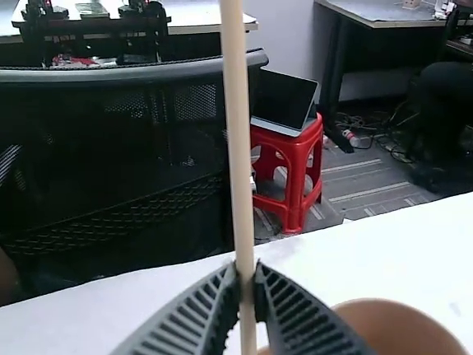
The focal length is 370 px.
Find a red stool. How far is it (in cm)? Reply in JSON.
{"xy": [294, 150], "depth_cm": 129.0}
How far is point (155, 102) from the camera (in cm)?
47.8
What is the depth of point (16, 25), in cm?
89.3
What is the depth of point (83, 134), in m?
0.49
